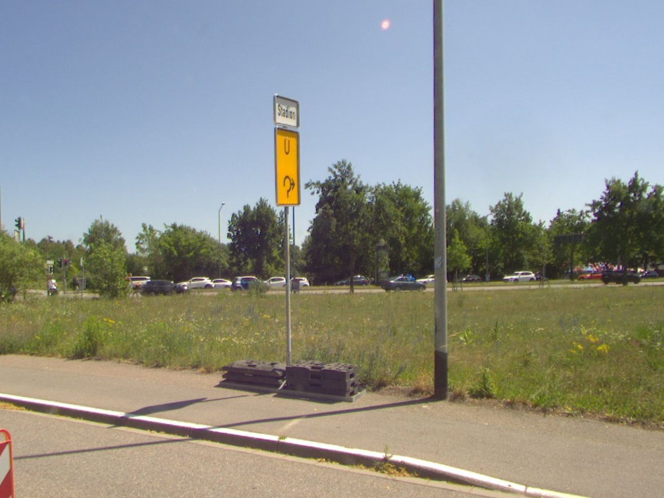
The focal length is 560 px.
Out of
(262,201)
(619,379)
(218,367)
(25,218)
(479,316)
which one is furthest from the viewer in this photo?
(262,201)

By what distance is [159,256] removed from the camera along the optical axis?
7254cm

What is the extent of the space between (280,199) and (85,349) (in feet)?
16.5

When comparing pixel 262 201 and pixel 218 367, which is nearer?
pixel 218 367

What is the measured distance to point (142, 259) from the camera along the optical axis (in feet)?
227

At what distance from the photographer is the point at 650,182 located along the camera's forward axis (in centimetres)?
5750

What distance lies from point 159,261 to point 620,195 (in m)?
51.3

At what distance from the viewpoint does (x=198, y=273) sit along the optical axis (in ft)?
238

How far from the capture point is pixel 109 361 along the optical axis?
8892 mm

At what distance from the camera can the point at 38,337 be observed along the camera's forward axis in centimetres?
1012

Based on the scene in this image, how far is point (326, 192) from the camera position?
4669cm

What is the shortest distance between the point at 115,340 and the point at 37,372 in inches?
79.3

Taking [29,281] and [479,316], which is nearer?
[479,316]

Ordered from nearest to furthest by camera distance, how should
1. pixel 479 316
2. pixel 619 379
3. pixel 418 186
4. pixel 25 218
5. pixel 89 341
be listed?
pixel 619 379 < pixel 89 341 < pixel 479 316 < pixel 25 218 < pixel 418 186

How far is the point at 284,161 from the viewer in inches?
276

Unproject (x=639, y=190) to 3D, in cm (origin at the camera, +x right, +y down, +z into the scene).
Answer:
(2869, -521, 5780)

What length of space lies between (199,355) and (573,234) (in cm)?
8475

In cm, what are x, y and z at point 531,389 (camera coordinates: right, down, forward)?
(220, 152, 655)

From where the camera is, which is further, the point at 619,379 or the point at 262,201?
the point at 262,201

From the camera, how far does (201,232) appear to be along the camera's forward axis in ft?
220

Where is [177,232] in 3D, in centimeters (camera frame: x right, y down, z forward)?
(-1874, -197, 6551)

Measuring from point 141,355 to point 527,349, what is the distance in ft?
20.8

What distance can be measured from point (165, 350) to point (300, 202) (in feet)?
11.2
